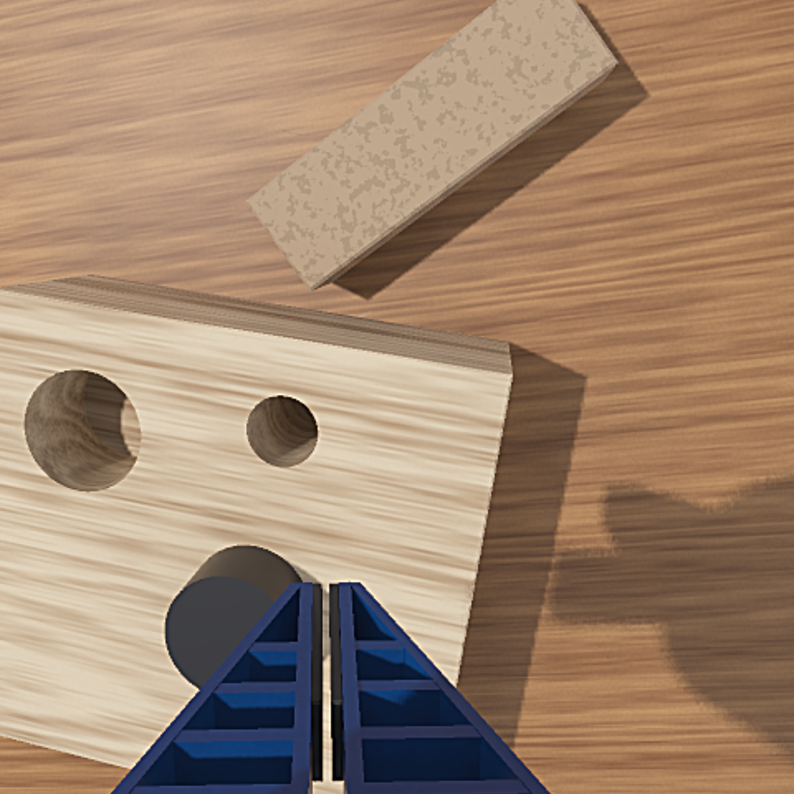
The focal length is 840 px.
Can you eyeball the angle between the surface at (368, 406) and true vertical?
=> 90 degrees
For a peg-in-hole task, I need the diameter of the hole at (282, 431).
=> 1.6 centimeters
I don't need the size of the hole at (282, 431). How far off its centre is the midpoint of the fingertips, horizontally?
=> 2.6 centimeters
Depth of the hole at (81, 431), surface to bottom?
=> 3.0 centimeters
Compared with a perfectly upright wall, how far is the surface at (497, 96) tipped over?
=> 90 degrees
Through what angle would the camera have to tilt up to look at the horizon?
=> 76 degrees
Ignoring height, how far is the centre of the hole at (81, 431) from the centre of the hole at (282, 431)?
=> 4.8 centimeters
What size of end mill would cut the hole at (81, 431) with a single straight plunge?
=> 2.9 centimeters
